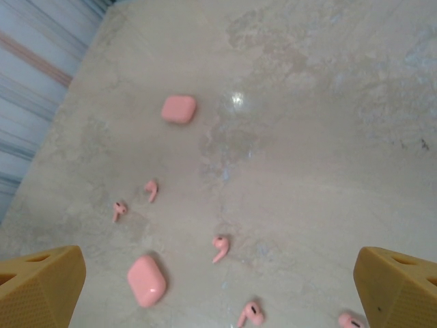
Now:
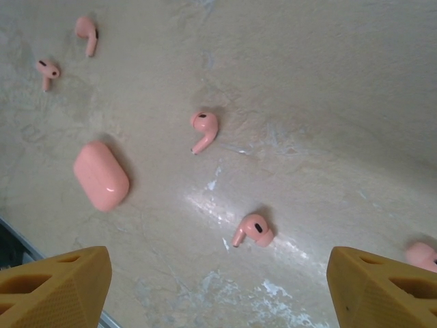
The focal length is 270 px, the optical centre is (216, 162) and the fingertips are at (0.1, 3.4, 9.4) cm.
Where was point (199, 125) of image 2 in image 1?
[218, 244]
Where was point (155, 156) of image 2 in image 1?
[186, 266]
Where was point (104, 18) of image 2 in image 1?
[163, 181]
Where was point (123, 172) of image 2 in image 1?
[162, 277]
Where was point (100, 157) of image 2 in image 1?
[148, 266]
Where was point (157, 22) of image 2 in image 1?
[195, 186]
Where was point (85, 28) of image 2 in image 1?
[151, 186]
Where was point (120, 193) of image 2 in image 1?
[159, 293]
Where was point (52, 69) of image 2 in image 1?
[122, 208]
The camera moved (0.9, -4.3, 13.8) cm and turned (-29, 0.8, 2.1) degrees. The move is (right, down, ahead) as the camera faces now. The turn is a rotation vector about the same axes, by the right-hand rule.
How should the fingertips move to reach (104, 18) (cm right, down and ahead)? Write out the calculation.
Match in image 1: (163, 181)
Lens distortion: small
Corrected for the turn = (163, 181) rotated by (29, -0.8, -2.1) degrees = (152, 38)
Shift in x = 152 - 104 = 48 px
Pixels from centre = 152 - 216 = -64 px
Depth = (focal length · move right - pixels from centre · move ahead) / shift = (270 · 0.9 - (-64) · 13.8) / 48 = (243 - (-883.2)) / 48 = 1126.2 / 48 = 23.5 cm
Right of the camera ≈ -9.9 cm
Down from the camera ≈ -12.7 cm
From the fingertips = (right, down, depth) - fingertips = (-9.9, -12.7, 23.5) - (0.1, 3.4, 9.4) = (-10.0, -16.1, 14.1) cm
Is that point where the fingertips would close? no
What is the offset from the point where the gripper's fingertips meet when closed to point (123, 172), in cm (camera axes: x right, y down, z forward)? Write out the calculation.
Match in image 1: (162, 277)
Lens distortion: small
Corrected for the turn = (162, 277) rotated by (29, -0.8, -2.1) degrees = (164, 136)
Shift in x = 164 - 123 = 41 px
Pixels from centre = 164 - 216 = -52 px
Depth = (focal length · move right - pixels from centre · move ahead) / shift = (270 · 0.9 - (-52) · 13.8) / 41 = (243 - (-717.6)) / 41 = 960.6 / 41 = 23.4 cm
Right of the camera = (x - centre x) · depth / focal length = (123 - 216) · 23.4 / 270 = -8.1 cm
Down from the camera = (y - centre y) · depth / focal length = (172 - 162) · 23.4 / 270 = 0.9 cm
From the fingertips = (right, down, depth) - fingertips = (-8.1, 0.9, 23.4) - (0.1, 3.4, 9.4) = (-8.2, -2.5, 14.0) cm
Is that point where the fingertips would close? no
